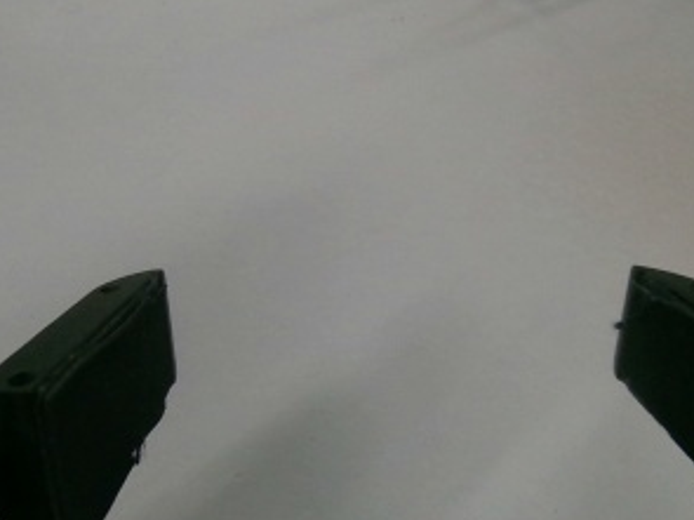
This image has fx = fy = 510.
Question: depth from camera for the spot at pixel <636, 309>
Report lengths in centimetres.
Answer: The spot at pixel <636, 309> sits about 8.7 centimetres away.

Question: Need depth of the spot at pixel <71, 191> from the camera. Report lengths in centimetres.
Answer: It's about 19.4 centimetres away.

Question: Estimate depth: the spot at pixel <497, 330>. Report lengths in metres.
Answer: Around 0.168 metres.

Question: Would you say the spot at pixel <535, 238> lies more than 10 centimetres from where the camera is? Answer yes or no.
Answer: Yes

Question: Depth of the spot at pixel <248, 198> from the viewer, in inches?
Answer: 7.8 inches.

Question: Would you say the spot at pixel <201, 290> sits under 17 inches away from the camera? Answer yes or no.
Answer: Yes

